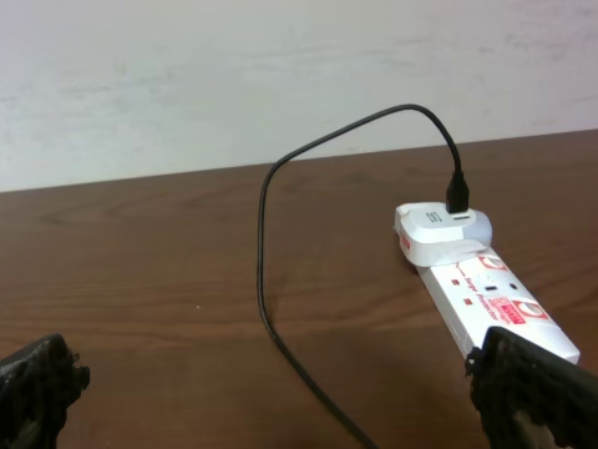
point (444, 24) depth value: 0.54 metres.
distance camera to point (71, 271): 0.42 metres.
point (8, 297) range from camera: 0.39 metres.
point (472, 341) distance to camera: 0.28 metres.
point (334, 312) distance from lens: 0.33 metres.
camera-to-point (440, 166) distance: 0.54 metres.
